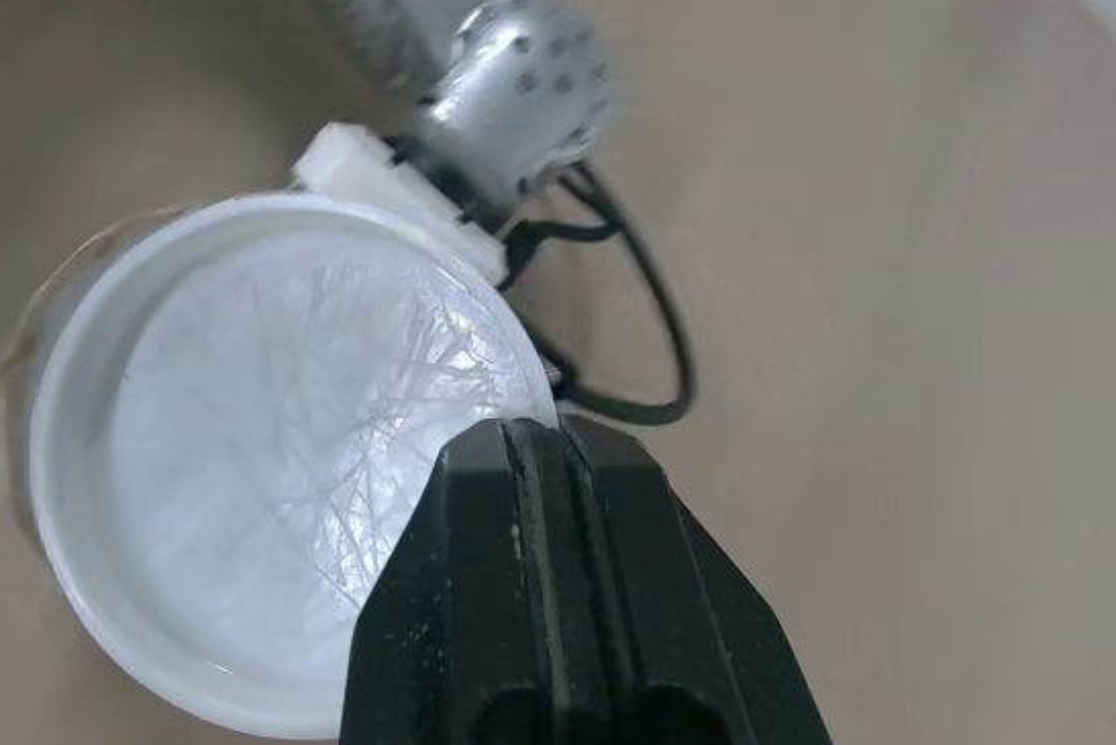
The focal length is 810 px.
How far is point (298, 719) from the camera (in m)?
0.099
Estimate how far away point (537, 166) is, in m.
0.238
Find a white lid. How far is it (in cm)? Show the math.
Pixel: (262, 380)
Endpoints: (112, 653), (414, 226)
Size in pixels = sqrt((414 - 112)^2 + (653 - 226)^2) = 523 px
Actual size: about 6.4 cm
Depth = focal length * actual size / size in pixels = 810 * 6.4 / 523 = 9.9 cm
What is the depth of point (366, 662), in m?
0.061
